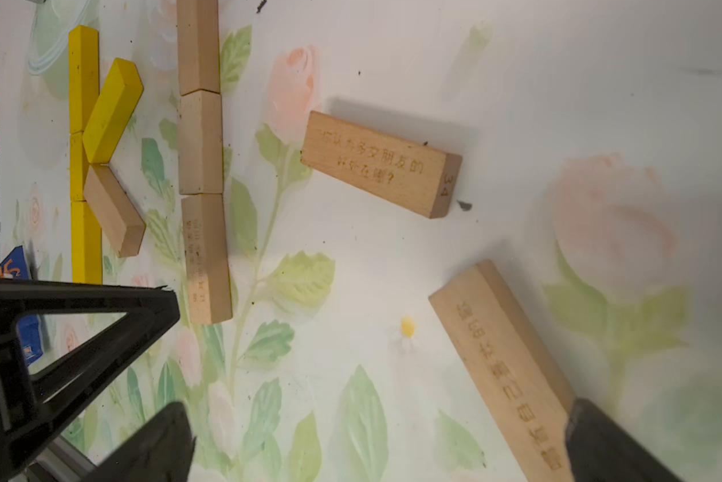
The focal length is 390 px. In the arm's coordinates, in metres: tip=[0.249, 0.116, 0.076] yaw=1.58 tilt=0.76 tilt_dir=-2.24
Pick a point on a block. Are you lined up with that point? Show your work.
Block: pixel (526, 391)
Where the gripper would land if it went straight down: (469, 343)
Offset right in the picture ~ 0.020 m
Offset up in the picture ~ -0.010 m
Picture right, in the arm's axes = (cos(yaw), sin(yaw)) = (cos(1.58), sin(1.58)) = (-0.009, 1.000)
Picture up, in the arm's axes = (-sin(yaw), cos(yaw)) = (-1.000, -0.009)
Move = offset right * picture right + offset up * picture up = 0.020 * (-0.009, 1.000) + (-0.010) * (-1.000, -0.009) = (0.010, 0.020) m
New position = tip + move = (0.249, 0.116) + (0.010, 0.020) = (0.259, 0.136) m
Distance to move = sqrt(0.010**2 + 0.020**2) = 0.022 m
Lined up (within 0.02 m)? 0.022 >= 0.02, so no
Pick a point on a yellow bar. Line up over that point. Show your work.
Yellow bar: pixel (121, 94)
Where the gripper would land if it went straight down: (469, 343)
Offset right in the picture ~ -0.292 m
Offset up in the picture ~ 0.119 m
Picture right, in the arm's axes = (cos(yaw), sin(yaw)) = (cos(1.58), sin(1.58)) = (-0.009, 1.000)
Picture up, in the arm's axes = (-sin(yaw), cos(yaw)) = (-1.000, -0.009)
Move = offset right * picture right + offset up * picture up = -0.292 * (-0.009, 1.000) + 0.119 * (-1.000, -0.009) = (-0.116, -0.293) m
New position = tip + move = (0.249, 0.116) + (-0.116, -0.293) = (0.133, -0.177) m
Distance to move = sqrt((-0.116)**2 + (-0.293)**2) = 0.315 m
Lined up to begin with (within 0.02 m)? 0.315 >= 0.02, so no
